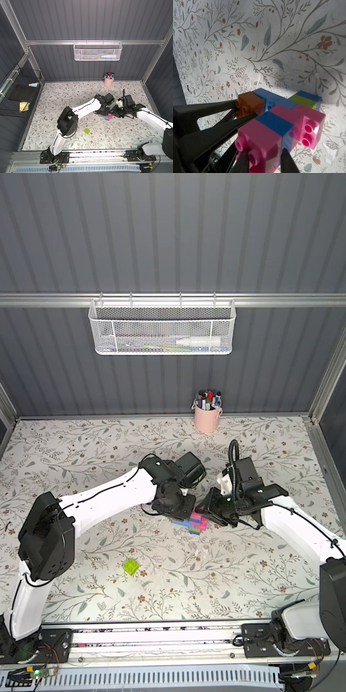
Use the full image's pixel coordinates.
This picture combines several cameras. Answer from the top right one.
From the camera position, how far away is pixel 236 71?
277mm

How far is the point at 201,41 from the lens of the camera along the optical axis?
368mm

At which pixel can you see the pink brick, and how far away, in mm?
[258, 139], 89 mm

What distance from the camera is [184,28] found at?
0.431m

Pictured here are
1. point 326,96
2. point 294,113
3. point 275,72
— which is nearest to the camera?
point 294,113

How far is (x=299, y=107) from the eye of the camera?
0.130 metres

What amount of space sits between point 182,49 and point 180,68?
109mm

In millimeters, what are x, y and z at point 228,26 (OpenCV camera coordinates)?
(-66, -120, 261)

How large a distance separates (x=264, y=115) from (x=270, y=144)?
33mm

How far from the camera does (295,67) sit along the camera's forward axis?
173 mm

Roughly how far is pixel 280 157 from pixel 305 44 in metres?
0.131

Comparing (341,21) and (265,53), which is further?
(265,53)

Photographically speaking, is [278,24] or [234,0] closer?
[278,24]

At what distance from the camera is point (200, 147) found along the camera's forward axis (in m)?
0.090

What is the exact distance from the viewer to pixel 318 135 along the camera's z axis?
0.115 metres

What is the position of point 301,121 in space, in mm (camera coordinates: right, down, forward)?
(42, 32, 114)

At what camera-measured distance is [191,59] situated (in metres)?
0.452

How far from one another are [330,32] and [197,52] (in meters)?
0.396
